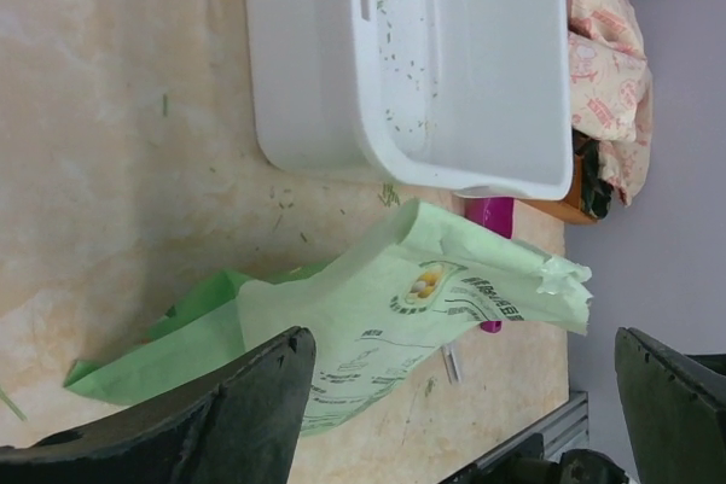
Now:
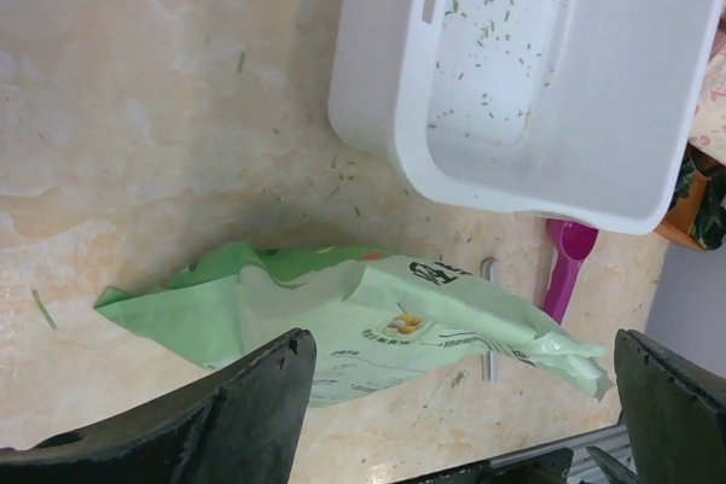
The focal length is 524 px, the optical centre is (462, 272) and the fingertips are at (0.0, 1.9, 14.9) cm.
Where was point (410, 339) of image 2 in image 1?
[427, 304]
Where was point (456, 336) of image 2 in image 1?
[454, 302]
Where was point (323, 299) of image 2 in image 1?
[361, 263]
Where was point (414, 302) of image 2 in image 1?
[456, 235]
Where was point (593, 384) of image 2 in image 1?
[586, 310]
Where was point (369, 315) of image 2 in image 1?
[403, 273]
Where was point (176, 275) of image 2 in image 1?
[151, 328]
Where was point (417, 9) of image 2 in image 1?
[356, 7]
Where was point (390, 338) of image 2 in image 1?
[411, 307]
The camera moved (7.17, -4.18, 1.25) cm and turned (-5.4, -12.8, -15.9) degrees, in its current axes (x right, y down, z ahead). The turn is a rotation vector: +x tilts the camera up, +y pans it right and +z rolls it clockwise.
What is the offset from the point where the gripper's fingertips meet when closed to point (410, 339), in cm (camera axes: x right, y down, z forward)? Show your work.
Same point in image 1: (427, 304)
Lens distortion: small
Without the rotation = (427, 304) rotated by (5.4, 12.8, 15.9) degrees = (543, 260)
Shift in x = 543 - 410 = 133 px
Pixels from centre = 543 - 462 = 81 px
Depth = (focal length × move right - pixels from centre × move ahead) / shift = (524 × 7.17 - 81 × 1.25) / 133 = (3757.08 - 101.25) / 133 = 3655.83 / 133 = 27.5 cm
Right of the camera = (x - centre x) × depth / focal length = (410 - 462) × 27.5 / 524 = -2.7 cm
Down from the camera = (y - centre y) × depth / focal length = (339 - 272) × 27.5 / 524 = 3.5 cm
Offset = (right, down, depth) - fingertips = (-2.7, 3.5, 27.5) - (0.0, 1.9, 14.9) = (-2.7, 1.6, 12.6) cm
Would closing now pinch that exact spot? no
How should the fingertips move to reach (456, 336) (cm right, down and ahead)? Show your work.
Same point in image 1: (454, 302)
Lens distortion: small
Without the rotation = (454, 302) rotated by (5.4, 12.8, 15.9) degrees = (570, 266)
Shift in x = 570 - 456 = 114 px
Pixels from centre = 570 - 462 = 108 px
Depth = (focal length × move right - pixels from centre × move ahead) / shift = (524 × 7.17 - 108 × 1.25) / 114 = (3757.08 - 135) / 114 = 3622.08 / 114 = 31.8 cm
Right of the camera = (x - centre x) × depth / focal length = (456 - 462) × 31.8 / 524 = -0.4 cm
Down from the camera = (y - centre y) × depth / focal length = (336 - 272) × 31.8 / 524 = 3.9 cm
Offset = (right, down, depth) - fingertips = (-0.4, 3.9, 31.8) - (0.0, 1.9, 14.9) = (-0.4, 2.0, 16.9) cm
Would closing now pinch that exact spot? no
